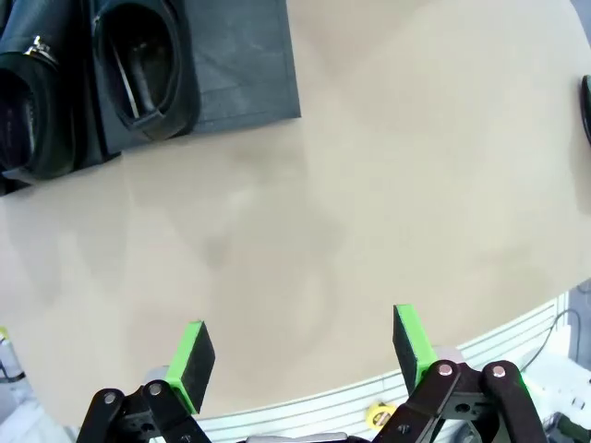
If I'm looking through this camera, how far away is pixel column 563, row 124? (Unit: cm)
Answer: 39.3
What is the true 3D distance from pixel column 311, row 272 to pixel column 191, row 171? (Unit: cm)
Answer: 19.6
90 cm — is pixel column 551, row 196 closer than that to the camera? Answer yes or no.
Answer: yes
